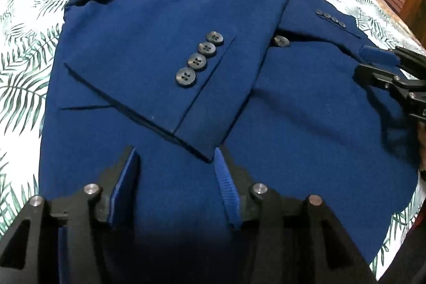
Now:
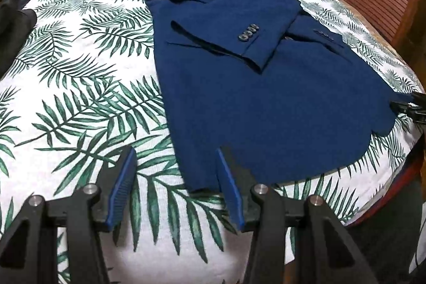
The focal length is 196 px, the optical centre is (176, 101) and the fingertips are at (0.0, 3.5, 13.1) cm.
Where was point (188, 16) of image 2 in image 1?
[95, 41]
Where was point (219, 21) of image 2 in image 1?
[144, 46]
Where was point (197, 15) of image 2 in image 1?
[109, 36]
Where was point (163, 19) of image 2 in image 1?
[64, 53]
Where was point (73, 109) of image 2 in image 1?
out of view
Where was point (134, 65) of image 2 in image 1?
[24, 153]
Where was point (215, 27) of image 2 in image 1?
[134, 62]
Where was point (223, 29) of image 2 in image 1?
[147, 65]
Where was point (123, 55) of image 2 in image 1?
[16, 130]
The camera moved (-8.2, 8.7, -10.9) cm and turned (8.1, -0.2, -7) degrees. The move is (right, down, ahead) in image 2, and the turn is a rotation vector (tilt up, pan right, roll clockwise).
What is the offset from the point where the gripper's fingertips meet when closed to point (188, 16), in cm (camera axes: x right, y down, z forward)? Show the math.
Match in image 1: (95, 41)
Lens distortion: large, but it has little effect on this depth
Corrected for the turn = (95, 41) rotated by (-8.1, 0.2, 7) degrees = (105, 61)
Shift in x = 105 − 188 = -83 px
Pixels from centre = 105 − 176 = -71 px
Depth = (focal length × move right − pixels from centre × move ahead) ÷ shift = (196 × (-8.2) − (-71) × (-10.9)) ÷ (-83) = (-1607.2 − 773.9) ÷ (-83) = -2381.1 ÷ (-83) = 28.7 cm
Right of the camera ≈ 1.9 cm
Down from the camera ≈ -13.3 cm
Offset = (right, down, depth) − fingertips = (1.9, -13.3, 28.7) − (0.0, 3.5, 13.1) = (1.9, -16.8, 15.6) cm
Would closing now pinch that exact spot? no
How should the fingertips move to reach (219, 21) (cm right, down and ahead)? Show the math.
Match in image 1: (144, 46)
Lens distortion: too large to triangulate
Estimated depth ≈ 27.5 cm
Right of the camera ≈ 6.6 cm
Down from the camera ≈ -12.1 cm
Offset = (right, down, depth) − fingertips = (6.6, -12.1, 27.5) − (0.0, 3.5, 13.1) = (6.6, -15.6, 14.4) cm
Would closing now pinch that exact spot? no
